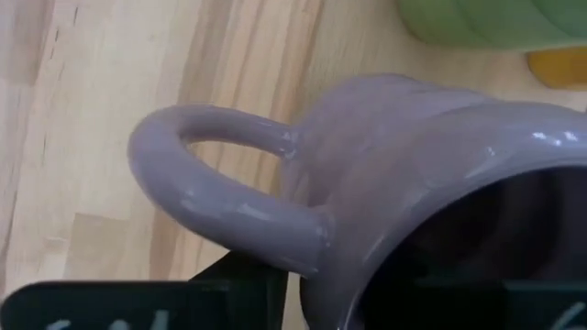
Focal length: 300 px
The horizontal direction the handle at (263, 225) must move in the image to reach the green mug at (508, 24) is right.
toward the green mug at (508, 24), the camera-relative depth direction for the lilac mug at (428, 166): farther
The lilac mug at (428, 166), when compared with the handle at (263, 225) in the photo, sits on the right.
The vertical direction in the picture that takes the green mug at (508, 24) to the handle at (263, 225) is down.
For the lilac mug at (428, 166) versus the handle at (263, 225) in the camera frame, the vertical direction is up.
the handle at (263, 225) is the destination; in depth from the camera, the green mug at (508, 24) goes closer
